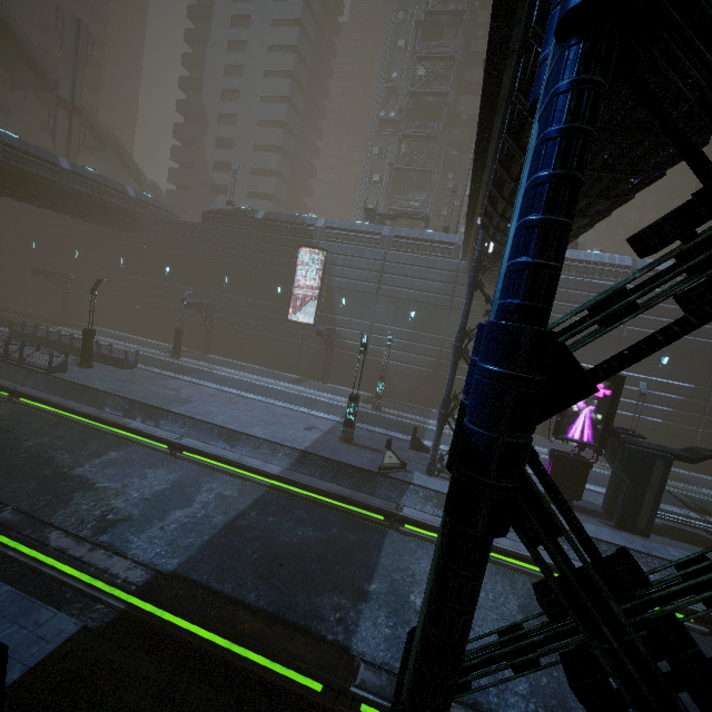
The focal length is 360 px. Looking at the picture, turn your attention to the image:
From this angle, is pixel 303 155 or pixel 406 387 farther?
pixel 303 155

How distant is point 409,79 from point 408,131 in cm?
541

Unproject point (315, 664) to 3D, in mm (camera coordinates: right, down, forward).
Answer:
(-804, 6111, 7047)

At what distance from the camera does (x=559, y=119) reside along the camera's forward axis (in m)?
2.01

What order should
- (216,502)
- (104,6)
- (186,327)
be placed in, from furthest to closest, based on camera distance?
1. (104,6)
2. (186,327)
3. (216,502)

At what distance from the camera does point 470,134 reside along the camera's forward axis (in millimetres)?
39938

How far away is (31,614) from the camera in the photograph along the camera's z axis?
261 inches

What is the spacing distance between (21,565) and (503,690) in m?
11.8

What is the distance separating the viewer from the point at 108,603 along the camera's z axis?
813cm

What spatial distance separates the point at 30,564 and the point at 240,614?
5.55 m

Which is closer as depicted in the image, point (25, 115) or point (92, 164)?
point (25, 115)

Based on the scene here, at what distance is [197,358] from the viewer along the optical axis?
1232 inches

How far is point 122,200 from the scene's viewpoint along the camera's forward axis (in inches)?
1280

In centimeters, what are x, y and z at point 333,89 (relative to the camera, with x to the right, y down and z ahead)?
(-464, -5426, 7250)

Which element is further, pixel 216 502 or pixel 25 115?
pixel 25 115

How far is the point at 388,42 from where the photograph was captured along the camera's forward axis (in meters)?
41.2

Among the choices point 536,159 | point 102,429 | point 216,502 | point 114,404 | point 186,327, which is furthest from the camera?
point 186,327

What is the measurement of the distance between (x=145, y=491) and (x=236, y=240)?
83.0ft

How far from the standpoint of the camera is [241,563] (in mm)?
10273

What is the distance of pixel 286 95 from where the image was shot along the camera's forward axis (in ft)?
148

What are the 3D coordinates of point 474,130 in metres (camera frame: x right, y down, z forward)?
(13.25, -25.19, 39.81)

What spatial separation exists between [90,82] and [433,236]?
58718 mm

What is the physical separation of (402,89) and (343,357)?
32.2m
